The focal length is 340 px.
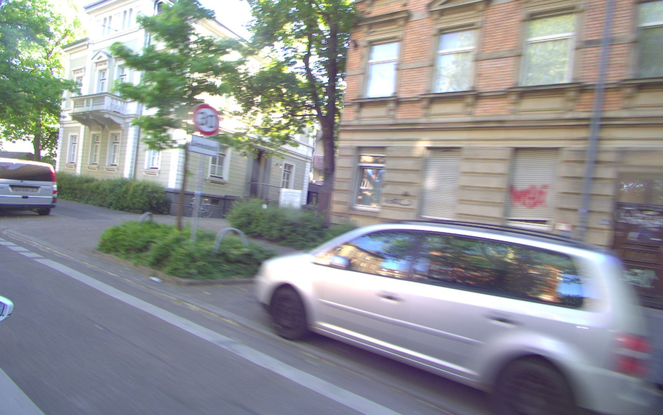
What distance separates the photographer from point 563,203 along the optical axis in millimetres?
8467

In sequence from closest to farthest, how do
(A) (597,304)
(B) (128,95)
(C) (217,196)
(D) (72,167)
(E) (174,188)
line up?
(A) (597,304)
(B) (128,95)
(E) (174,188)
(C) (217,196)
(D) (72,167)

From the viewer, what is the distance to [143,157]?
60.2ft

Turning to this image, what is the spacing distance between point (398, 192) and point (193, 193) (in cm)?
1158

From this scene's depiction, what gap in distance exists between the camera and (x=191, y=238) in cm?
769

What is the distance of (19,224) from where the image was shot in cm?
1041

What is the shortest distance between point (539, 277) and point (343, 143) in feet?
30.9

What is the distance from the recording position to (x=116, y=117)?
734 inches

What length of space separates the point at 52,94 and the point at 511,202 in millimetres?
18953

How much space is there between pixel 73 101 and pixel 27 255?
17.8m

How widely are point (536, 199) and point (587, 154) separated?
1.49 metres

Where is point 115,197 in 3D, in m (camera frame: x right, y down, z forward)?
(-10.40, -0.86, 16.27)

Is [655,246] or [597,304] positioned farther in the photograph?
[655,246]

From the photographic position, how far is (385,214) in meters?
10.9

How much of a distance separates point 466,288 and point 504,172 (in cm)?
577

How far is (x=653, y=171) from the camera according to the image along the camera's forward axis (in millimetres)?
7862

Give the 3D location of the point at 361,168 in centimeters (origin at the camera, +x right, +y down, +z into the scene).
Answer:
(100, -162, 1193)

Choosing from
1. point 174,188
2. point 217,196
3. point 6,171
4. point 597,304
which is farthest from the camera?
point 217,196

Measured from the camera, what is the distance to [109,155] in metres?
19.8

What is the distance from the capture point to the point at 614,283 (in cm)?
272

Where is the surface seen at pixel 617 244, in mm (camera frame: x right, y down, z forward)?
(6817, 634, 8156)

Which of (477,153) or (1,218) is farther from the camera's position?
(1,218)

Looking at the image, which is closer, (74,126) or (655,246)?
(655,246)
